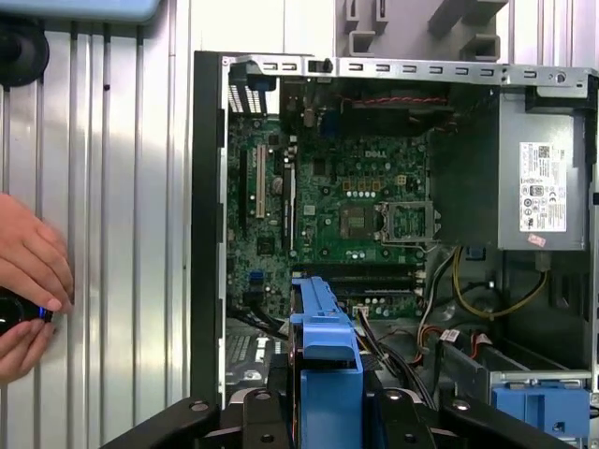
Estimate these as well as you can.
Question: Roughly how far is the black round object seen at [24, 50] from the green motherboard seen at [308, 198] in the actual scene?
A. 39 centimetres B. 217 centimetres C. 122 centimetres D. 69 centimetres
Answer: A

